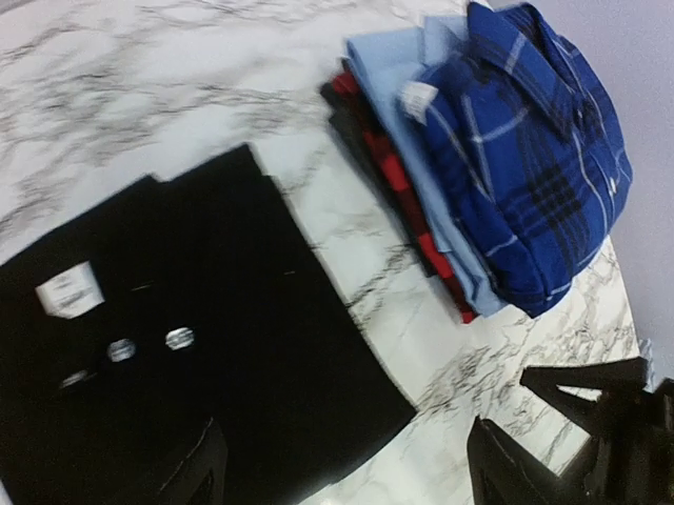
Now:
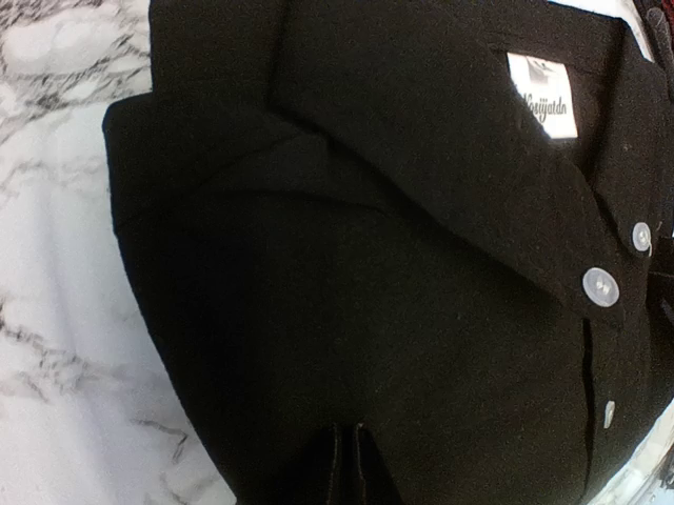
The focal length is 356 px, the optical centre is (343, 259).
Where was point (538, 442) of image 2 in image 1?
out of view
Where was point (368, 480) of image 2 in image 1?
on the gripper
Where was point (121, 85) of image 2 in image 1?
out of view
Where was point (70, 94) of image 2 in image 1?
out of view
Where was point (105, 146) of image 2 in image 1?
out of view
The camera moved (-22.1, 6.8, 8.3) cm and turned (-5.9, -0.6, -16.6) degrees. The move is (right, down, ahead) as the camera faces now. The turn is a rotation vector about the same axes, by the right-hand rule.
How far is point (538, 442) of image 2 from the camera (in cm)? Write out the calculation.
Same point in image 1: out of view, so can't triangulate
Estimated depth ≈ 9.6 cm
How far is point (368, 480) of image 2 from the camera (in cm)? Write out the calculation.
Same point in image 1: it moves with the camera, so can't triangulate
Estimated depth ≈ 6.6 cm
